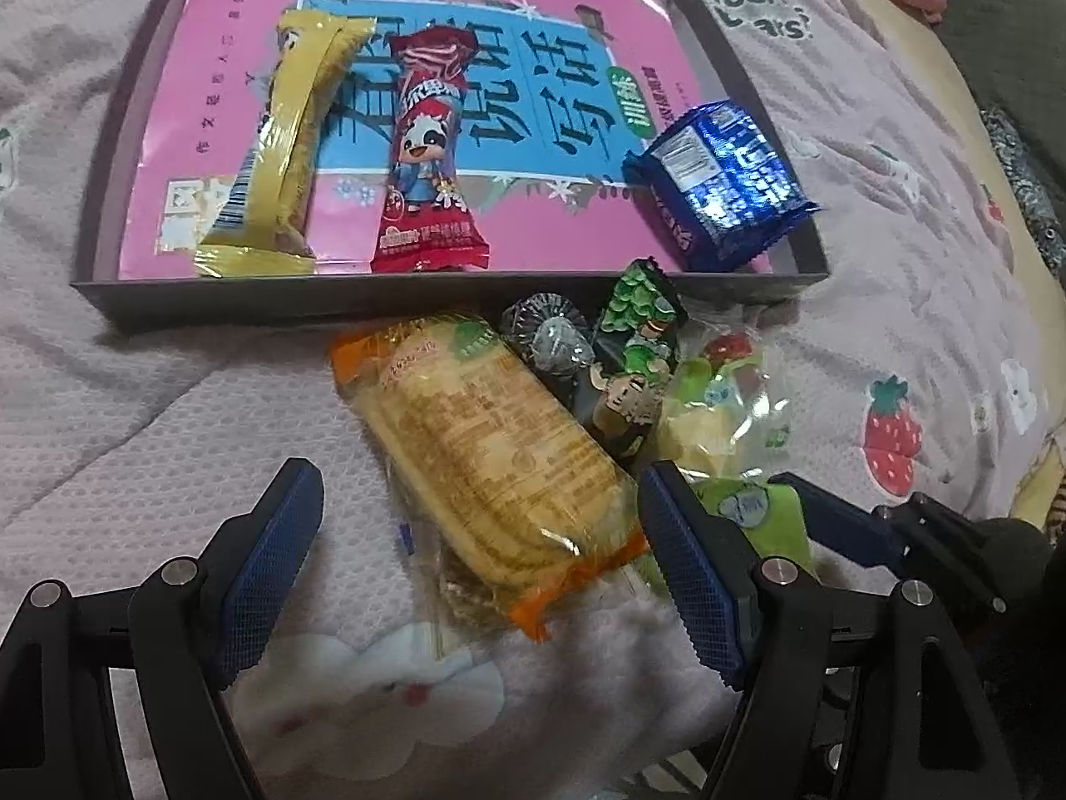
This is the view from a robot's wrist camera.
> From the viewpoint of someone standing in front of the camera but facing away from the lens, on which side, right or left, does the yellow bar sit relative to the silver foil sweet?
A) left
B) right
A)
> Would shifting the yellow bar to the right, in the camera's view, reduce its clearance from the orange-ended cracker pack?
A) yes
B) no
A)
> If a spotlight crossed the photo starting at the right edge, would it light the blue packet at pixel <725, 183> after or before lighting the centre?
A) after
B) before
B)
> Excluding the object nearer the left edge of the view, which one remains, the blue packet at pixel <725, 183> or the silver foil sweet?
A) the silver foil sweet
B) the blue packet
B)
